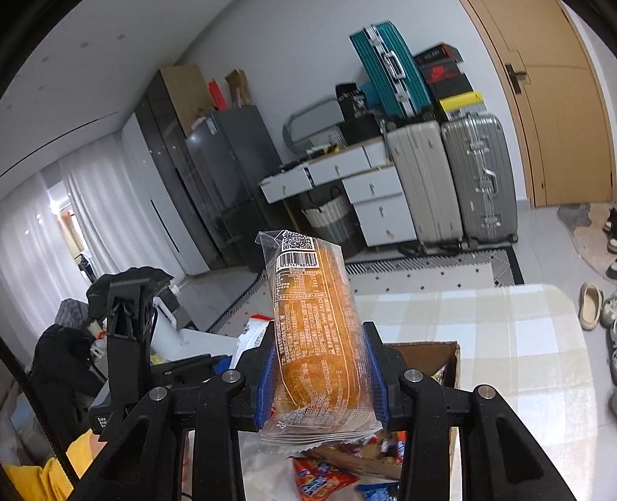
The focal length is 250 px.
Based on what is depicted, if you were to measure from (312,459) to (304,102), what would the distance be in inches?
102.05

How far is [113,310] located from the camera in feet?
0.394

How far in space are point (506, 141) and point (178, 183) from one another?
3.546 meters

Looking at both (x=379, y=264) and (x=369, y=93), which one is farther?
(x=379, y=264)

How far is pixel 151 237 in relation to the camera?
10.865 feet

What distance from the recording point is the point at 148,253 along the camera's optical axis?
3.263 meters

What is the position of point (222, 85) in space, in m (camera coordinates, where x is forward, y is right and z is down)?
(2.354, -1.021, -1.949)

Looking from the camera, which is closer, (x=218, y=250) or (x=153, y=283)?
(x=153, y=283)

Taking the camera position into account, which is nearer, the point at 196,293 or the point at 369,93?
the point at 369,93

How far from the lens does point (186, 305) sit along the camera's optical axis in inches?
109.05

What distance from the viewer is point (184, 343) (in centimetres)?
100.0

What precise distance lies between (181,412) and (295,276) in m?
0.080

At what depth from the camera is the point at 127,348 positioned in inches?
4.62

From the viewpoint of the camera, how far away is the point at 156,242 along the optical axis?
3.373 meters

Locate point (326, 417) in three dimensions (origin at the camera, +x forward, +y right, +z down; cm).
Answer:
(8.4, 0.6, 6.6)

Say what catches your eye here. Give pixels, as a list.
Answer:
- clear bread packet (315, 336)

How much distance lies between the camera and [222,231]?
2.807 m

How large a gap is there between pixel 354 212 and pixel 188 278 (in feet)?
9.504
